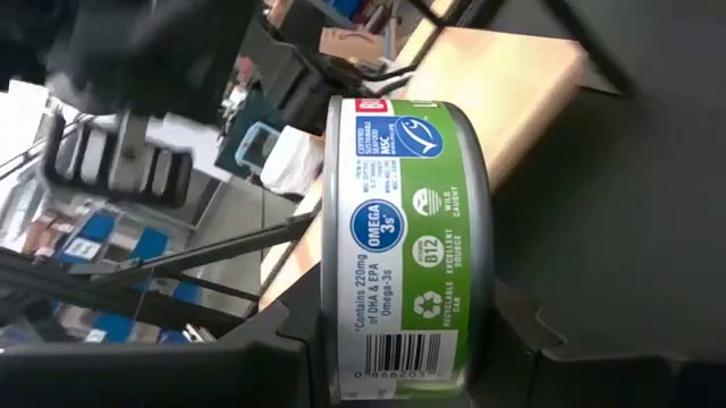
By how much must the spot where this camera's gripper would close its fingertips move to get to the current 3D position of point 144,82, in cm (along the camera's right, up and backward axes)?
(-10.2, 7.0, -4.3)

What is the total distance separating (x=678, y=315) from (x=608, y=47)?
0.185 metres

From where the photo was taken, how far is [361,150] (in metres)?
0.079

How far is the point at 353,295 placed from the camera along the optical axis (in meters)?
0.073

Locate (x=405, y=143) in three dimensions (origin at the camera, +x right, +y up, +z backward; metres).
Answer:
(0.009, 0.014, -0.081)

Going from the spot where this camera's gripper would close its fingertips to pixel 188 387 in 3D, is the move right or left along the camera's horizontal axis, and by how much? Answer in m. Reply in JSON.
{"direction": "left", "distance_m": 0.027}

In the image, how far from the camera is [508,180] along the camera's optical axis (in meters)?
0.277

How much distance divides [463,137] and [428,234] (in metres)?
0.025

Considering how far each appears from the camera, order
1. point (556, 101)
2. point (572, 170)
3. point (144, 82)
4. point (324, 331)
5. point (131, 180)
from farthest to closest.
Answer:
1. point (572, 170)
2. point (556, 101)
3. point (131, 180)
4. point (144, 82)
5. point (324, 331)

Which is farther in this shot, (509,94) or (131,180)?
(509,94)

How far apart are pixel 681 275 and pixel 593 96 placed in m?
0.131

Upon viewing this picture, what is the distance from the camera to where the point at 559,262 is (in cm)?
21.8

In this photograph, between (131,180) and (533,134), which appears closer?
(131,180)

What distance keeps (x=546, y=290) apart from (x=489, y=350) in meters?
0.163

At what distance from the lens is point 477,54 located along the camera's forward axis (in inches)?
11.58

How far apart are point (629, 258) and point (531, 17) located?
9.76 inches

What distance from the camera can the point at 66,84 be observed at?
0.147 metres

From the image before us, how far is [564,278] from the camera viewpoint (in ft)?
0.691

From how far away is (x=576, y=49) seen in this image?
20.7cm

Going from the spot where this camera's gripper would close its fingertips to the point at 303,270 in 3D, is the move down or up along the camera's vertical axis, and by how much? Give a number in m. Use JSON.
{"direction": "down", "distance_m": 0.050}

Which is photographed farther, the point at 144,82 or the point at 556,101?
the point at 556,101

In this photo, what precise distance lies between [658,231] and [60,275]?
1.865ft

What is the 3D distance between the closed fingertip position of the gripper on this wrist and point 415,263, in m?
0.038

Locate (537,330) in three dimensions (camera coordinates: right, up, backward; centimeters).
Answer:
(3.0, -2.1, -6.3)

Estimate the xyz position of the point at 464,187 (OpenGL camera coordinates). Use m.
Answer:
(0.021, 0.004, -0.076)

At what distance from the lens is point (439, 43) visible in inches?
14.27

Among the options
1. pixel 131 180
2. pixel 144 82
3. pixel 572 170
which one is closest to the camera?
pixel 144 82
